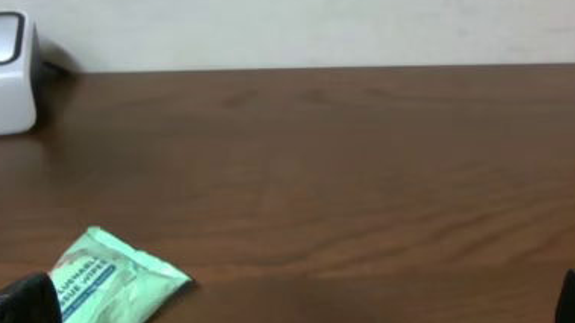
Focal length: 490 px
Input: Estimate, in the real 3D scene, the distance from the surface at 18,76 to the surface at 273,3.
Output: Around 27.2 centimeters
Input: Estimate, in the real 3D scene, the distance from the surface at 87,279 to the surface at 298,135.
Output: Around 24.1 centimeters
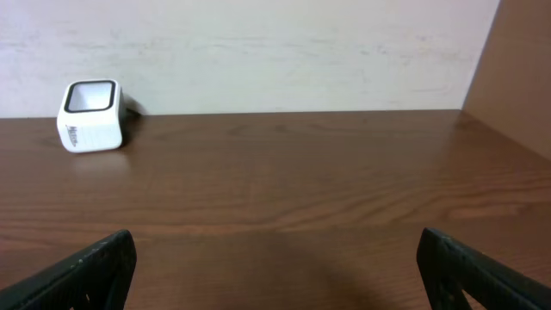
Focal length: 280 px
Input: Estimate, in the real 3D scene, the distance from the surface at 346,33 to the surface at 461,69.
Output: Around 27.9 centimeters
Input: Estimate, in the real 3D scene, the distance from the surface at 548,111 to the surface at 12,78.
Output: Around 95.7 centimeters
